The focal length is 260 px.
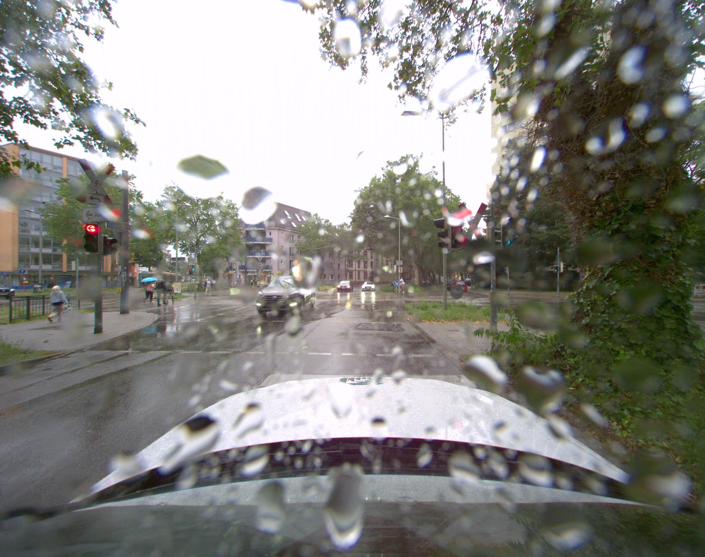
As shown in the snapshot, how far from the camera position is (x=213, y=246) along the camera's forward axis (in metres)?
33.7

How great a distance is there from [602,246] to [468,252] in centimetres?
2672

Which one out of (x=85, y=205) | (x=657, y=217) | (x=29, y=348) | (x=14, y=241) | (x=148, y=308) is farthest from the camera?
(x=14, y=241)

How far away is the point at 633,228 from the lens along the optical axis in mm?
24377

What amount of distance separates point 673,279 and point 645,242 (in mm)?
3764

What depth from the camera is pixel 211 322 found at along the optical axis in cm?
922

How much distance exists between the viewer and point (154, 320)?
10.3m

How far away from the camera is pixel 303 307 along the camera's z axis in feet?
37.0

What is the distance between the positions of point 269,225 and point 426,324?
5046 centimetres

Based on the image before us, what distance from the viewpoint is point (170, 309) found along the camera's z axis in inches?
683

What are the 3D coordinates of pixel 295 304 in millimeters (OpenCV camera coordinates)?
(-2574, 1122, 10972)

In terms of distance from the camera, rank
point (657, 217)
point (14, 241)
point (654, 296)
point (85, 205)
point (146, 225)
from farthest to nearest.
point (14, 241), point (146, 225), point (657, 217), point (654, 296), point (85, 205)

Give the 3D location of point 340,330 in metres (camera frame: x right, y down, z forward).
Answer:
(-0.48, 1.53, 7.58)

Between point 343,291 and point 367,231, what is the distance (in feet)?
36.3

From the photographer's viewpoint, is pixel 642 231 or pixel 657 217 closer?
pixel 642 231

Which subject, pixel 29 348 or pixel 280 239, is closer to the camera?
pixel 29 348

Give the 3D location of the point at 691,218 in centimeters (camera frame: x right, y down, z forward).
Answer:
(2778, -478, 2196)

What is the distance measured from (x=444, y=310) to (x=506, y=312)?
2.16 metres

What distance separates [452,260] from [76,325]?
12.8 meters

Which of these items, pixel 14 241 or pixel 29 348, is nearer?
pixel 29 348

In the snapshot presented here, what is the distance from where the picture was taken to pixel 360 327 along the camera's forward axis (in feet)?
26.7

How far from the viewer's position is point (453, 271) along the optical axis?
7.21m

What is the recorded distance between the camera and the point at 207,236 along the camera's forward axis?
36718 mm
